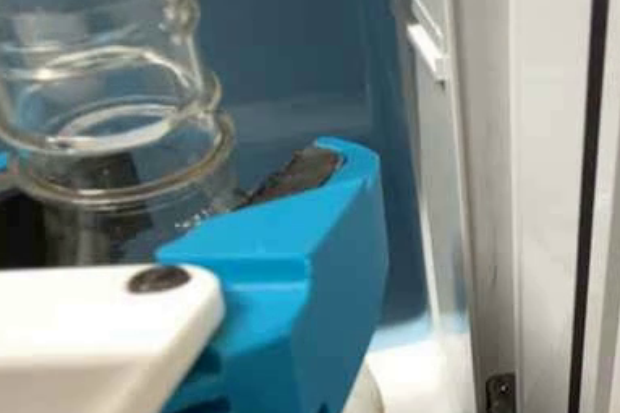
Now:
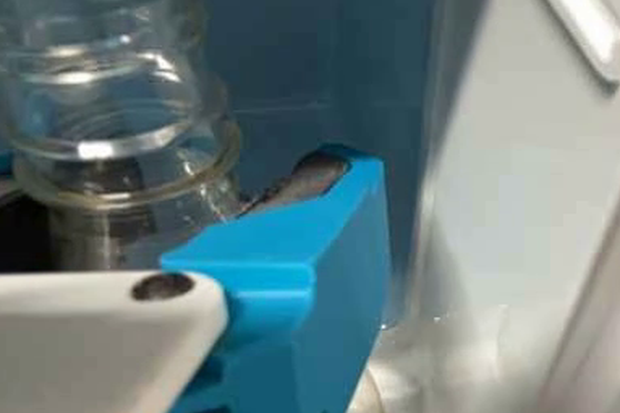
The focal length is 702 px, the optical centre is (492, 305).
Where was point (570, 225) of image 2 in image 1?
[457, 182]
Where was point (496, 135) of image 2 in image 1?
[434, 157]
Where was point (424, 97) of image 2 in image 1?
[414, 161]
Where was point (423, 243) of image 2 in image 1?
[431, 263]
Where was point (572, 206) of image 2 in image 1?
[455, 170]
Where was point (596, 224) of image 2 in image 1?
[460, 172]
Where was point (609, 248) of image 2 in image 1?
[471, 185]
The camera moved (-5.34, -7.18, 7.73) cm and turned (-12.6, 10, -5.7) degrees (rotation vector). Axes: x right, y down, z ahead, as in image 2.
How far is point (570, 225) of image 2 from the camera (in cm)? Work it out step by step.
Match in image 1: (457, 182)
Lens distortion: small
Corrected for the turn = (457, 182) rotated by (12.6, -10, 5.7) degrees = (347, -1)
Shift in y = -1 - 225 = -226 px
Pixels from centre = -1 - 305 = -306 px
Depth = (focal length * move down - pixels from centre * move ahead) / shift = (702 * (-7.18) - (-306) * 7.73) / (-226) = (-5040.36 - (-2365.38)) / (-226) = -2674.98 / (-226) = 11.8 cm
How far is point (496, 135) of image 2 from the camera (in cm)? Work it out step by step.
Match in image 1: (434, 157)
Lens distortion: small
Corrected for the turn = (434, 157) rotated by (12.6, -10, 5.7) degrees = (323, -35)
Shift in x = 323 - 496 = -173 px
Pixels from centre = 323 - 492 = -169 px
Depth = (focal length * move right - pixels from centre * move ahead) / shift = (702 * (-5.34) - (-169) * 7.73) / (-173) = (-3748.68 - (-1306.37)) / (-173) = -2442.31 / (-173) = 14.1 cm
